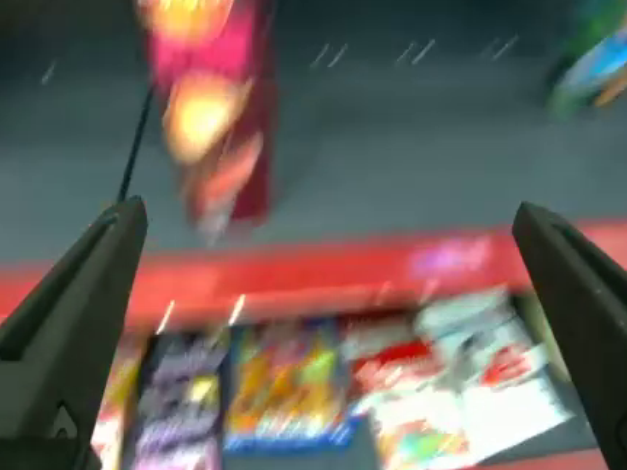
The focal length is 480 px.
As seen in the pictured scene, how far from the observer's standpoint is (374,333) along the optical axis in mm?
731

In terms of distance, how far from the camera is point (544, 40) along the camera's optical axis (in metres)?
0.563

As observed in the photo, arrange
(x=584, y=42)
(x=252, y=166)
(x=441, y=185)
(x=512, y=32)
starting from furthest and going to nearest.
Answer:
1. (x=512, y=32)
2. (x=584, y=42)
3. (x=441, y=185)
4. (x=252, y=166)

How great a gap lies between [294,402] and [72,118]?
0.434 meters

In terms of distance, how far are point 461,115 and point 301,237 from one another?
0.237 metres

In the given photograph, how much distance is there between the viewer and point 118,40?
0.504 m

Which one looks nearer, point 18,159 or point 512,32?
point 18,159

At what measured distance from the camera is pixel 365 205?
34.1 centimetres

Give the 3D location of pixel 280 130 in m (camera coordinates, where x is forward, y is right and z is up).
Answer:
(0.429, -0.030, 0.093)

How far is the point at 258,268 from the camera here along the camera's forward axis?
0.995 feet

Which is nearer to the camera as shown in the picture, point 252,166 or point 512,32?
point 252,166

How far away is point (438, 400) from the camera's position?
646 millimetres

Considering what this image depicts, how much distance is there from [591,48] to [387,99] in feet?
0.614

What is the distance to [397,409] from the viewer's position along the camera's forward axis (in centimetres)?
63.7

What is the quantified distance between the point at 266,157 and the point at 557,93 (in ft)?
1.131

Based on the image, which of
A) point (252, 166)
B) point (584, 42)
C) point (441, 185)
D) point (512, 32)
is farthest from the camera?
point (512, 32)

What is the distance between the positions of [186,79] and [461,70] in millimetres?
383

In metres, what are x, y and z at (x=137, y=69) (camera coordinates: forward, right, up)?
(0.514, -0.191, 0.180)

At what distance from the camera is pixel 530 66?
55.0 cm

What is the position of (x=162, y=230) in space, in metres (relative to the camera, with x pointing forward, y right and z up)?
(0.317, -0.101, 0.003)

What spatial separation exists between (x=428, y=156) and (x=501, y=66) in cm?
23.1

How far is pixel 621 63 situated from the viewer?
0.437 m
